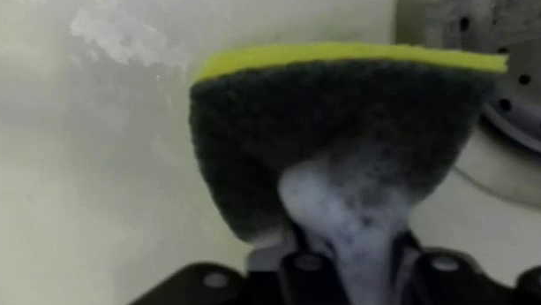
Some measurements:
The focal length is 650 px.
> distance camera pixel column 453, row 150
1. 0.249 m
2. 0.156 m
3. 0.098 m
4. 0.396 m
2
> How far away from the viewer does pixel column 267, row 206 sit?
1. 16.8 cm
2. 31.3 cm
1
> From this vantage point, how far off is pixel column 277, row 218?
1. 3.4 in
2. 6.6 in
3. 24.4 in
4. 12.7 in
2
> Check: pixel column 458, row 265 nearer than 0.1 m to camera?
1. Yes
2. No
2
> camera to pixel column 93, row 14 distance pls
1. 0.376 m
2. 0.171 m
2
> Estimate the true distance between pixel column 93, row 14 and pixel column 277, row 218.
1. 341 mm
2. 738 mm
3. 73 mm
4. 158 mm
3
